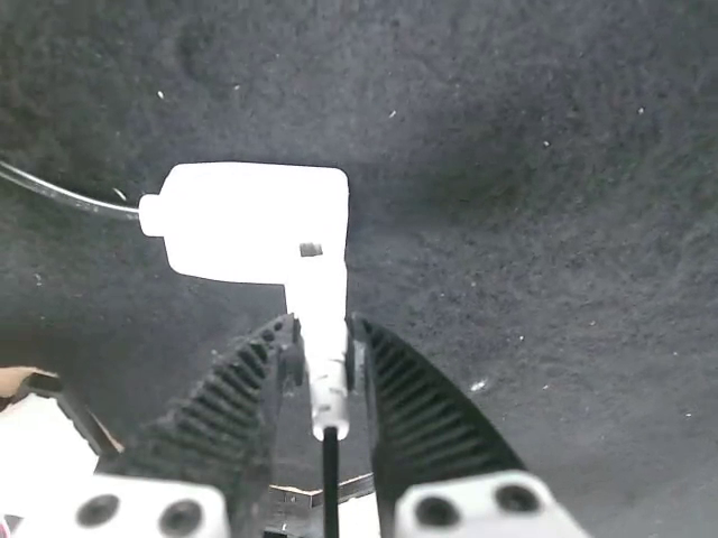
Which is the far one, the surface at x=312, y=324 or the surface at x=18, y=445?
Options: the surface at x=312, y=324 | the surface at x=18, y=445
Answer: the surface at x=18, y=445
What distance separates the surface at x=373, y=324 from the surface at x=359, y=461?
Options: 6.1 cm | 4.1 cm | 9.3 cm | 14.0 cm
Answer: 14.0 cm
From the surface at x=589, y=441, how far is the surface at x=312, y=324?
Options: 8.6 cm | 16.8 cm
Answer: 16.8 cm
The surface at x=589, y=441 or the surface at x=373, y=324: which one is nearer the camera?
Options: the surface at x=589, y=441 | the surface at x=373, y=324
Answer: the surface at x=373, y=324
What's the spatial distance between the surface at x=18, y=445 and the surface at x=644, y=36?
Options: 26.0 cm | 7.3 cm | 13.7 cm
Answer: 26.0 cm
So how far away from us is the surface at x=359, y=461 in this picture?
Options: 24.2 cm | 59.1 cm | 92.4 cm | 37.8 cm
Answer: 24.2 cm
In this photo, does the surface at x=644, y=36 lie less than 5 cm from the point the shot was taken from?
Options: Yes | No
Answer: No
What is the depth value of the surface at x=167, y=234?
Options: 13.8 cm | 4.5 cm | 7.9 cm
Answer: 13.8 cm
